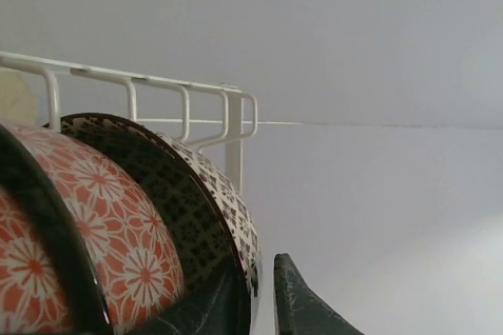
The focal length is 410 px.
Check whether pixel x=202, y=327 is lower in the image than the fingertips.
yes
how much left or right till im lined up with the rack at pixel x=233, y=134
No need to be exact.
left: 1 inch
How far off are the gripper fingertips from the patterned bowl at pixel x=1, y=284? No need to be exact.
4 inches
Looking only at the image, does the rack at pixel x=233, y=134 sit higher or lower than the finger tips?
higher
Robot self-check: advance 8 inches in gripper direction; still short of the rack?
no
